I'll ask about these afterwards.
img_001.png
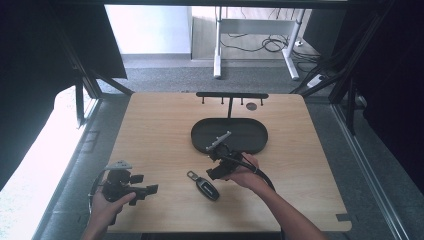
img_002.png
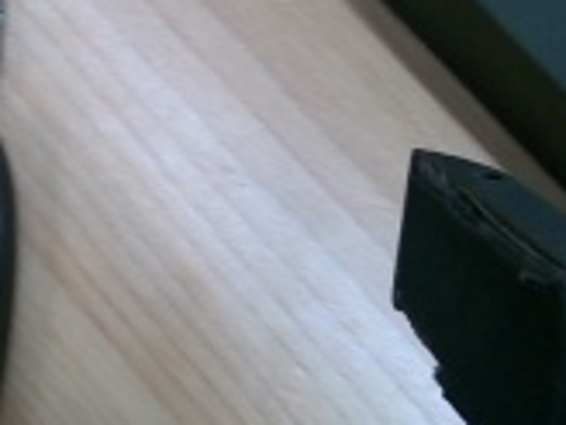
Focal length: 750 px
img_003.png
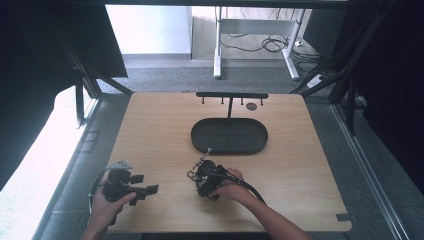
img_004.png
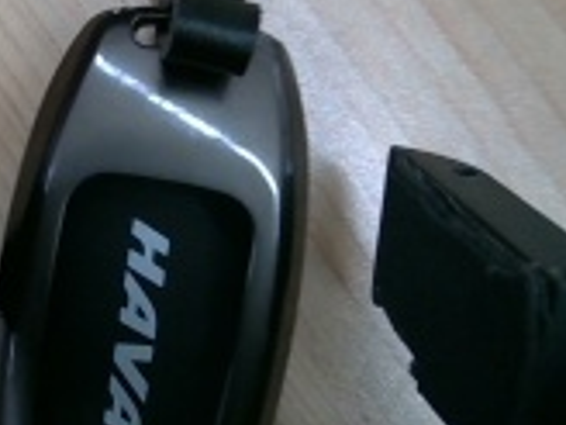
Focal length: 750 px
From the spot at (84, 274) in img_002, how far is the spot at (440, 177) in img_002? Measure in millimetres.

106

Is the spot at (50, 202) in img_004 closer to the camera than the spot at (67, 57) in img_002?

Yes

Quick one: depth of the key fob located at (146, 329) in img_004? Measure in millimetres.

99

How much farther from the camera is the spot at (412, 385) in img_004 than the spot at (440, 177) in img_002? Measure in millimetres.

30

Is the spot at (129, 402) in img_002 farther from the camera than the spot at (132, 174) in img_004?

Yes

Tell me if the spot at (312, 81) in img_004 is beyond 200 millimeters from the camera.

No

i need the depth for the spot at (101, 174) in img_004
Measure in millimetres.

97

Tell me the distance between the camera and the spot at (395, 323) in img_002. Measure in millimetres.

192

